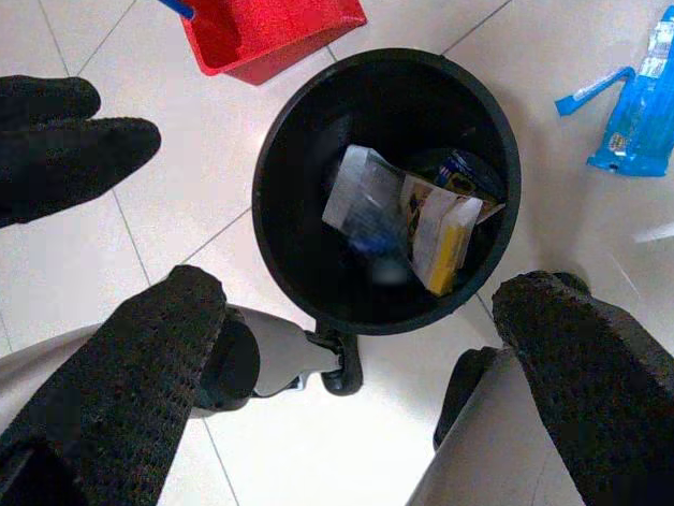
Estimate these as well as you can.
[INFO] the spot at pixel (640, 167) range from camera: 48.0 cm
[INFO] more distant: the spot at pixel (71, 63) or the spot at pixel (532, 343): The spot at pixel (71, 63)
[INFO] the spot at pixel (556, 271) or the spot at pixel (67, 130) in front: The spot at pixel (67, 130)
